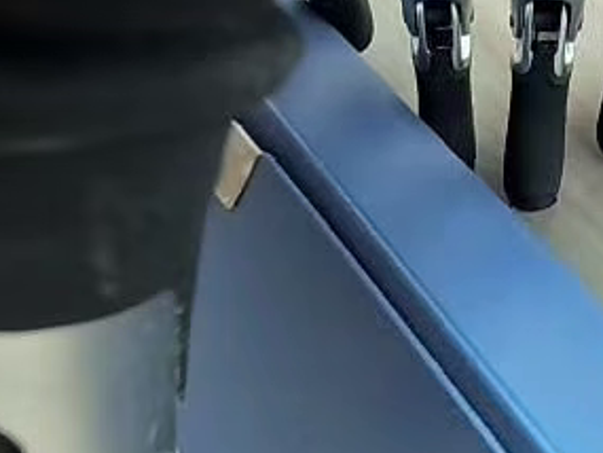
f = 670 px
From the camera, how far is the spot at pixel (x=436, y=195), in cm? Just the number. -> 11.8
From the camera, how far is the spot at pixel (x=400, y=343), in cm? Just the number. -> 11.2
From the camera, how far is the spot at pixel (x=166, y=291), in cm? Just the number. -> 7.1
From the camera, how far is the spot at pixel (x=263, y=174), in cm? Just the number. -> 12.8
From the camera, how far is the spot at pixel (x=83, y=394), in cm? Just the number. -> 7.2
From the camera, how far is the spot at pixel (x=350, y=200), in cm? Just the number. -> 11.6
